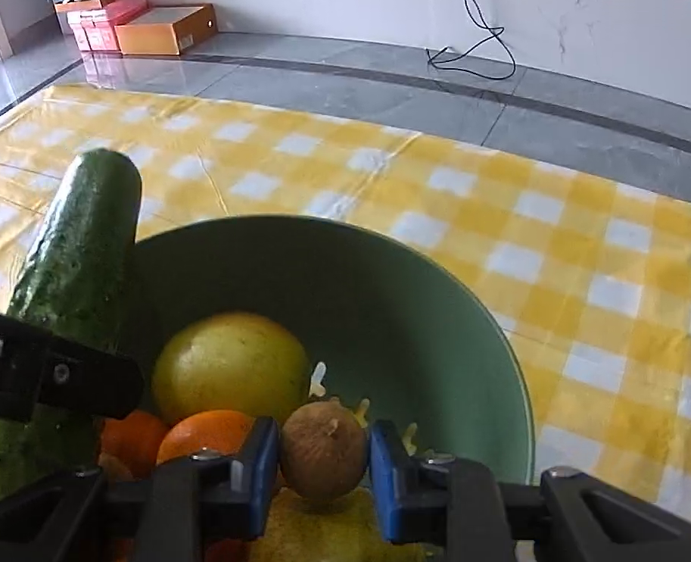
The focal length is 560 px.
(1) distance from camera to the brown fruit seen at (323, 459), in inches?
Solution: approximately 5.1 in
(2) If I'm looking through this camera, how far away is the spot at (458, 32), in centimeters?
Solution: approximately 146.3 cm
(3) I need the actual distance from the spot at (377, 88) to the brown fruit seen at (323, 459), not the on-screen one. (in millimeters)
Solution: approximately 1379 mm
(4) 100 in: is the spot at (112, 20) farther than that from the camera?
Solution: no
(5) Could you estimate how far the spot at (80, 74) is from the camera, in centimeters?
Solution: approximately 177.1 cm
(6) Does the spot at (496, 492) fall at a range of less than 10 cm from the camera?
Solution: yes
